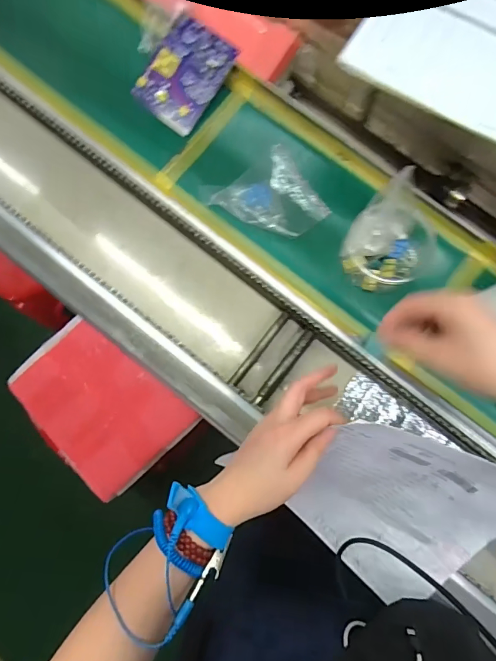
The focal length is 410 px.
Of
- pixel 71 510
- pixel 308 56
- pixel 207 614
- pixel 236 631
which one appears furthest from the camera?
pixel 71 510

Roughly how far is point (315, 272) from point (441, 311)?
225 millimetres

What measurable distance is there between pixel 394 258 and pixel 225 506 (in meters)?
0.354

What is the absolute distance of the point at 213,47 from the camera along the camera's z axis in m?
0.522

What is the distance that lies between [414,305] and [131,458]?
66.2 cm

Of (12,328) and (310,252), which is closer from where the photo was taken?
(310,252)

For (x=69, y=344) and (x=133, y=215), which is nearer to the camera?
(x=133, y=215)

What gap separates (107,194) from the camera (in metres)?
0.660

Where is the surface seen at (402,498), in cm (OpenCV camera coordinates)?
(16.8, 18.4, 44.3)

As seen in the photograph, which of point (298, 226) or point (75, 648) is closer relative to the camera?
point (75, 648)

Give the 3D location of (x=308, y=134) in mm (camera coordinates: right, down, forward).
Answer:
(80, -259, 537)

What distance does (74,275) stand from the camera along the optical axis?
524 millimetres

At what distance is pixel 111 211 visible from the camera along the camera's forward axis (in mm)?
661

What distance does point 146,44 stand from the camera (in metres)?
0.545

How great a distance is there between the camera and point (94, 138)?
54.9cm

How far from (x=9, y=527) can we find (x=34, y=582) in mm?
286

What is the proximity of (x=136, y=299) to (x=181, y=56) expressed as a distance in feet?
1.113

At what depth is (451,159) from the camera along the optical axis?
0.594 meters

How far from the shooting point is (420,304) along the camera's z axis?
1.030ft

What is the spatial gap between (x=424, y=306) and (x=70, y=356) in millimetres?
669

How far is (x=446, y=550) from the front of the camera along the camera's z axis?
0.464 meters

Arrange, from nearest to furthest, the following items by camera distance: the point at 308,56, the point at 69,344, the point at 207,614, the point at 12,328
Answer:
the point at 207,614 → the point at 308,56 → the point at 69,344 → the point at 12,328

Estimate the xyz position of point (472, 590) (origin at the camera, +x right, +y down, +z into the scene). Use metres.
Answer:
(0.258, 0.299, 0.466)
